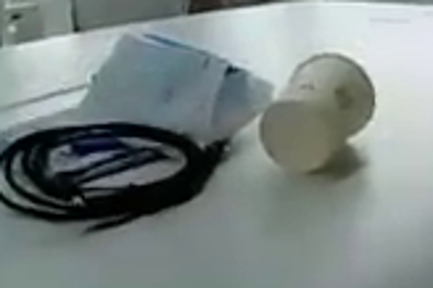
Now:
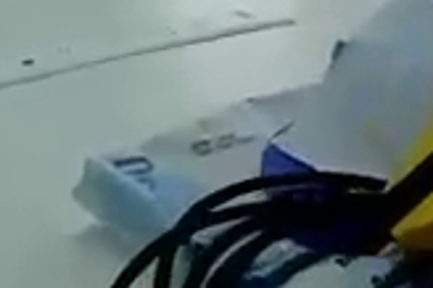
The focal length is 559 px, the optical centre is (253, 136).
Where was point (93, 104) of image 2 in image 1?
out of view
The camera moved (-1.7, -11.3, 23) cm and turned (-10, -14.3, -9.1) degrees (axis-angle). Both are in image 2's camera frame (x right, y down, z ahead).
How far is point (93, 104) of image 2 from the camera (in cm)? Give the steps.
In image 1: out of view, so can't triangulate
Depth ~ 31.8 cm
